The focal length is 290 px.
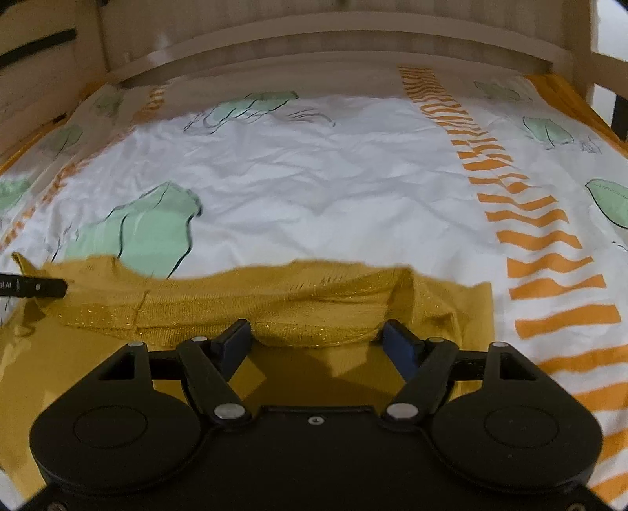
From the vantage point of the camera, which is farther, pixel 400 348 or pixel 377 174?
pixel 377 174

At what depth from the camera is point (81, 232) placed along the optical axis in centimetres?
30.0

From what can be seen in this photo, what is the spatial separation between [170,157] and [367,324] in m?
0.467

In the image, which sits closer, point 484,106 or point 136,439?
point 136,439

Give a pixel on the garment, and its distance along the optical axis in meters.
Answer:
[196,302], 0.149 meters

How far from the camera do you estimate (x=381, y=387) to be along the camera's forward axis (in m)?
0.122

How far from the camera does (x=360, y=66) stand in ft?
2.295

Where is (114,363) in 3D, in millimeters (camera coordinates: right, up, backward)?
(-62, -32, -70)

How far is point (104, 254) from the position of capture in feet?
0.858

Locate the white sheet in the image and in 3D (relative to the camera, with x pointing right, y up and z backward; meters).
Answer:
[314, 177], at (-0.003, 0.084, -0.298)

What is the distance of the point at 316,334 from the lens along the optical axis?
13.9 centimetres

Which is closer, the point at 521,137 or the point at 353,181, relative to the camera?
the point at 353,181

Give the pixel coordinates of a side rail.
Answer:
(605, 59)

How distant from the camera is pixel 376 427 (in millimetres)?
53

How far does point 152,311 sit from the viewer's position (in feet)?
0.480

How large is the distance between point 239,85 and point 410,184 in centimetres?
72.3

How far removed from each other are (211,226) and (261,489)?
22.7 centimetres

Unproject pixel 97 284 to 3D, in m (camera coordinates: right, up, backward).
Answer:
(-0.207, -0.024, -0.219)

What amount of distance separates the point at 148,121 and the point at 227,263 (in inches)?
30.15

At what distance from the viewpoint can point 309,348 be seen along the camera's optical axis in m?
0.140
